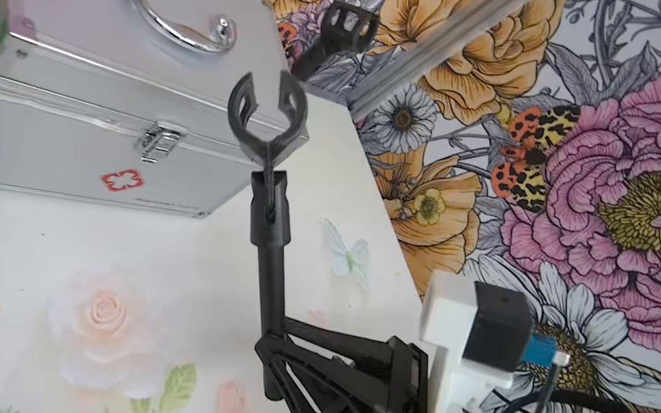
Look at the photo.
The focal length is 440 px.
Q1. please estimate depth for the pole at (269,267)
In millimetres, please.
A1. Its depth is about 284 millimetres.

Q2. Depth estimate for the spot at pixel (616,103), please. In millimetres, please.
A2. The camera is 768 millimetres from the spot at pixel (616,103).

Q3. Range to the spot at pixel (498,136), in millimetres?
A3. That's 848 millimetres.

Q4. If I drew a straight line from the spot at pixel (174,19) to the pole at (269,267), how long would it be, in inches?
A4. Roughly 7.6 inches in a straight line.

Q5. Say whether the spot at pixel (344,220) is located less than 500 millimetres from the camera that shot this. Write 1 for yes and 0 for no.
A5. 0

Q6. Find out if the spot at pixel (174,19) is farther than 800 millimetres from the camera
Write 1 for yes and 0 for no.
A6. 0

